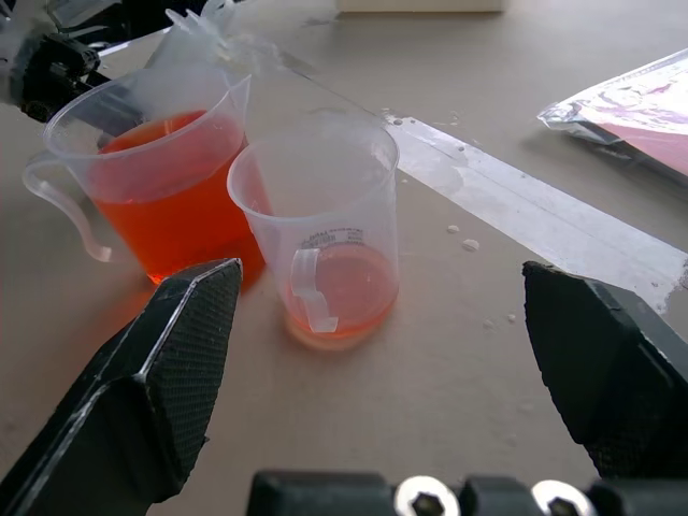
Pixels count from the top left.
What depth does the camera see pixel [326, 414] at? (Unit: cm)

Roughly 17.3 cm from the viewpoint.

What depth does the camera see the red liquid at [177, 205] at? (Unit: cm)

Roughly 19.1 cm from the viewpoint.

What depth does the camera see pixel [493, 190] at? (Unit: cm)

Roughly 24.1 cm from the viewpoint.

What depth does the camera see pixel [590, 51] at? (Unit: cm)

Roughly 34.8 cm from the viewpoint.

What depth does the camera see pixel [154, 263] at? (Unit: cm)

Roughly 21.1 cm from the viewpoint.

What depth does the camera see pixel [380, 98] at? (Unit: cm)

Roughly 34.7 cm from the viewpoint.

